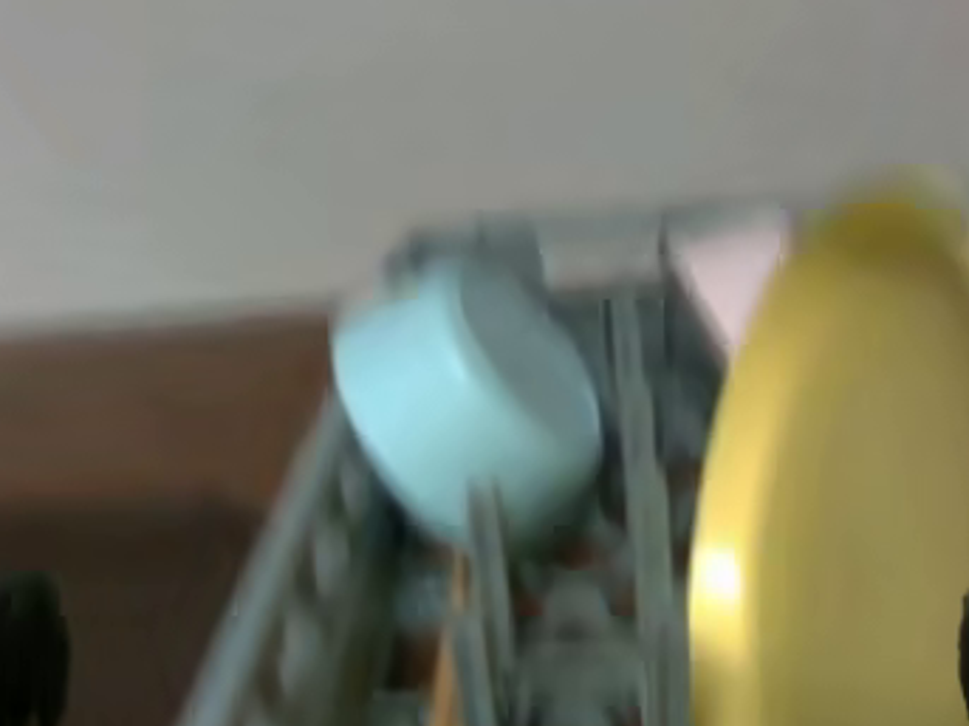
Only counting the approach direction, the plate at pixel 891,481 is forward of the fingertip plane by five inches.
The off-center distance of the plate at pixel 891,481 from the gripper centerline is four inches right.
